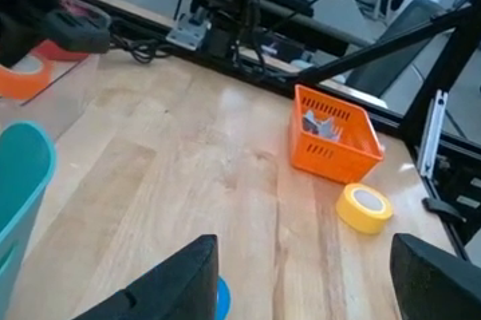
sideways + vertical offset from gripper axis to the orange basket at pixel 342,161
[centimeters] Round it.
Right by 8 centimeters and down by 11 centimeters
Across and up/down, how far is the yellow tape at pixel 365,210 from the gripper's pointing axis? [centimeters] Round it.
Right by 10 centimeters and down by 15 centimeters
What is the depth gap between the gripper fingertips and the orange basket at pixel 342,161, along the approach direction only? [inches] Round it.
16 inches
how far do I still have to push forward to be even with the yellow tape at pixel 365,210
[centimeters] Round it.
33 centimeters
